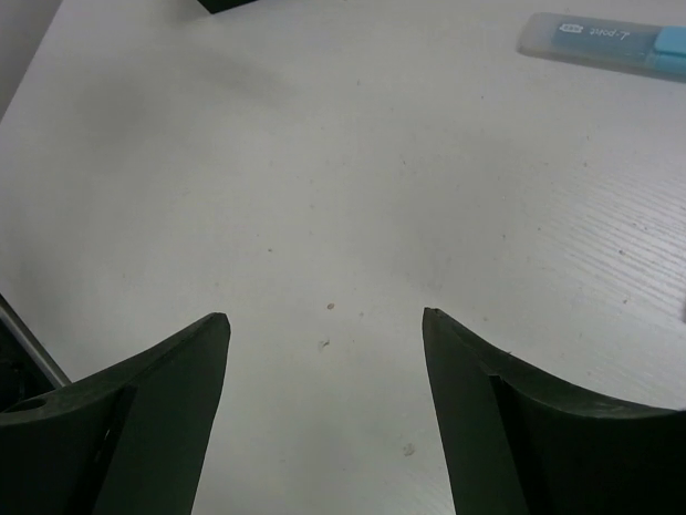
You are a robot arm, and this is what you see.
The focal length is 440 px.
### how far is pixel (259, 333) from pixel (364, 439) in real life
Taking depth into account, pixel (364, 439) and pixel (259, 333) are 0.111 m apart.

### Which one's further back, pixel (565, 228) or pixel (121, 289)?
Comparing pixel (121, 289) and pixel (565, 228), the more distant object is pixel (121, 289).

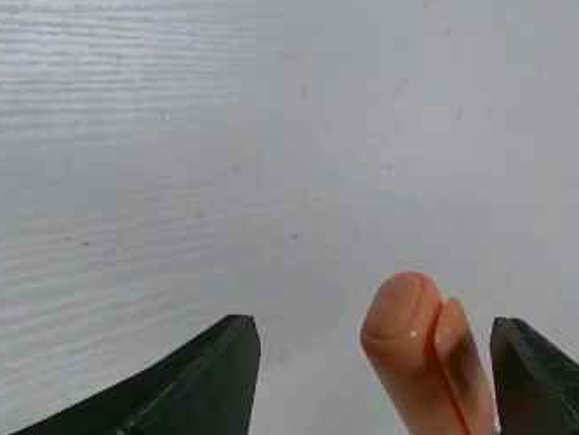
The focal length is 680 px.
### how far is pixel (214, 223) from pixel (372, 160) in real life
Taking depth into account, pixel (372, 160) and pixel (214, 223) are 0.088 m apart.

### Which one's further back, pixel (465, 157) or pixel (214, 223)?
Comparing pixel (214, 223) and pixel (465, 157), the more distant object is pixel (465, 157).

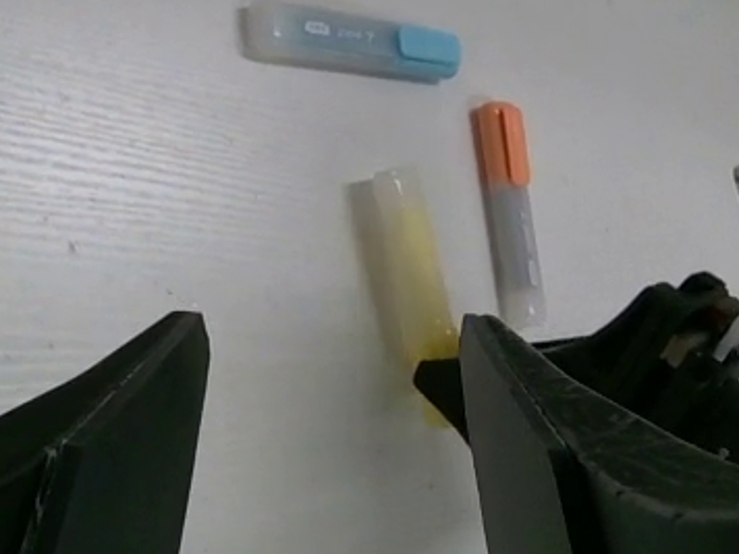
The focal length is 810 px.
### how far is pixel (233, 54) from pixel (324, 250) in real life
Taking depth into account, pixel (324, 250) and pixel (233, 54) are 0.090 m apart.

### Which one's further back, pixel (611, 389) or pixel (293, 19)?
Comparing pixel (293, 19) and pixel (611, 389), the more distant object is pixel (293, 19).

